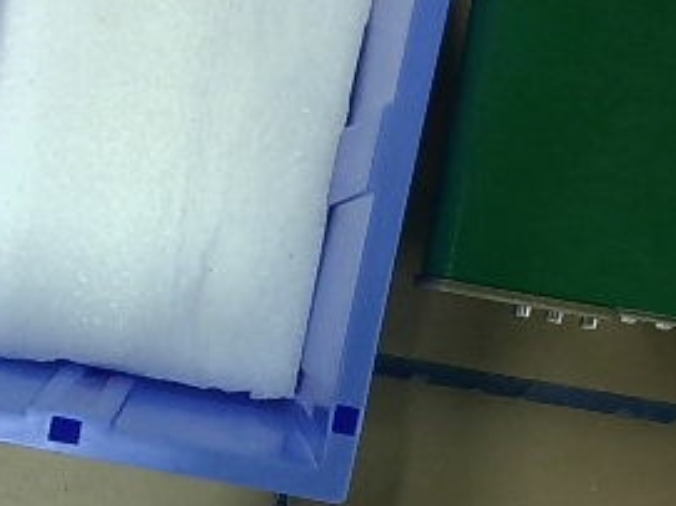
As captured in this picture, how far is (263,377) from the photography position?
19.82 inches

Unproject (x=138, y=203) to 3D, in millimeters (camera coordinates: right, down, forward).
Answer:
(-86, -21, 496)

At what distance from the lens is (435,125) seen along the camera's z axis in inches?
20.58

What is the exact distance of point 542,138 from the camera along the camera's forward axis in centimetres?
47.7

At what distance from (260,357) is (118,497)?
0.325 feet

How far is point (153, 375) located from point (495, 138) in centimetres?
17.4

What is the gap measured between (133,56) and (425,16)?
0.146 m

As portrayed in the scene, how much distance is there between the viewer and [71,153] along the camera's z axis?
0.492 meters

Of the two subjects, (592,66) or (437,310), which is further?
(437,310)

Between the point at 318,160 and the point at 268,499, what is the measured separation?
16.0 cm

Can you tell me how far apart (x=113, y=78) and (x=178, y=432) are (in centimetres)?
16.5

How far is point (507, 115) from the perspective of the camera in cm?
47.6

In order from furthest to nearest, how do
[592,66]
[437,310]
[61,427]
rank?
1. [437,310]
2. [592,66]
3. [61,427]

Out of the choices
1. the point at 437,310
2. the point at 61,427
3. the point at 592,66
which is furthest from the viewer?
the point at 437,310

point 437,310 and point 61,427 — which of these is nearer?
point 61,427

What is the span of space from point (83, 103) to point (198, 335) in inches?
4.32

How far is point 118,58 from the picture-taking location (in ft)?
1.623

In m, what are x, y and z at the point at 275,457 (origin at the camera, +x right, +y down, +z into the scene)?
(-0.022, 0.071, 0.400)

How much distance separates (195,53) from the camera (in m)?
0.499

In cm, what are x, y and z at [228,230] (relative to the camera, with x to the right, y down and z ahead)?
(-4.7, -1.0, 50.1)

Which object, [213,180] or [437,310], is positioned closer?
[213,180]

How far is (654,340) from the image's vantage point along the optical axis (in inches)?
22.00

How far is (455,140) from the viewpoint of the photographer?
18.82 inches
